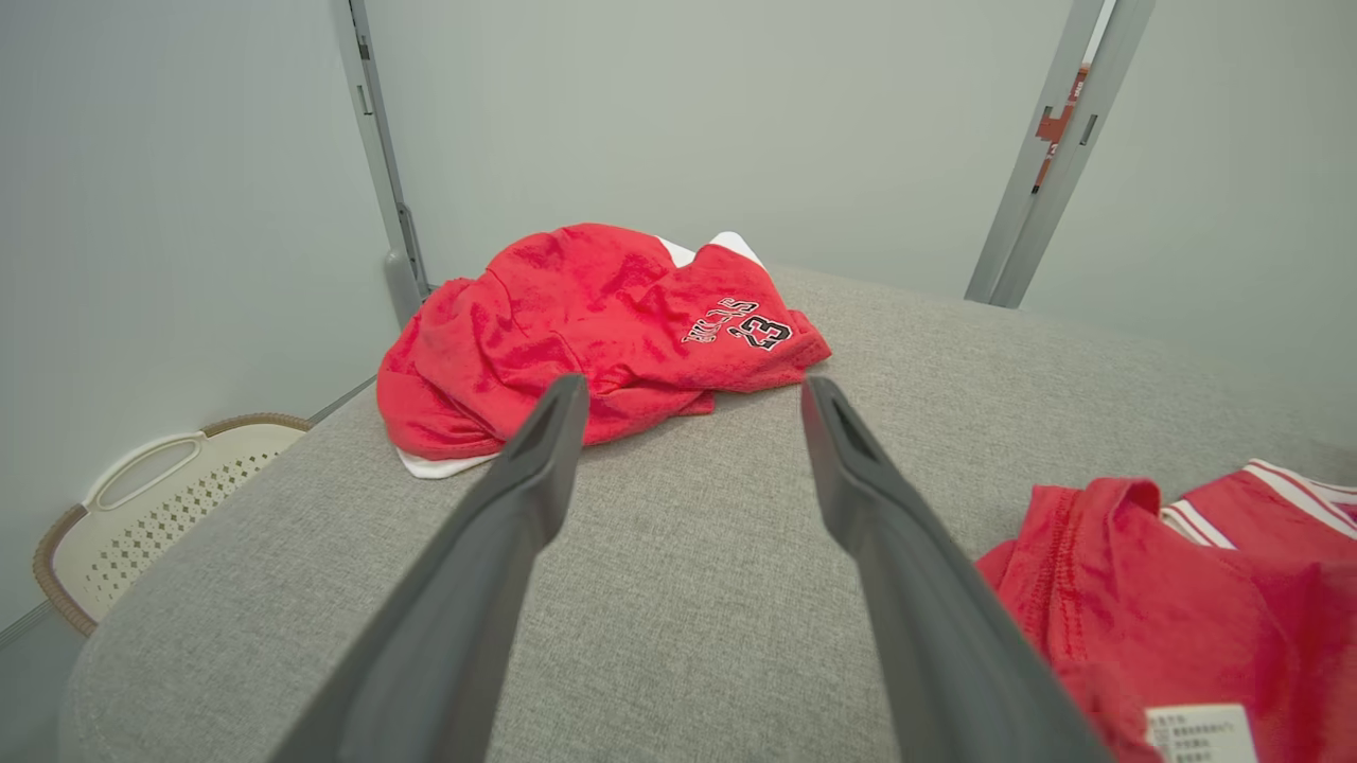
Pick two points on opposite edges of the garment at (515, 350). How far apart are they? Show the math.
True size ~ 24.1 cm
Edges: (377, 385), (772, 287)
Apparent size = sqrt((772 - 377)**2 + (385 - 287)**2) = 407 px
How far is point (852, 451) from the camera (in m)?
0.085
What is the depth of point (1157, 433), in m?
0.287
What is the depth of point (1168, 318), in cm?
66.0
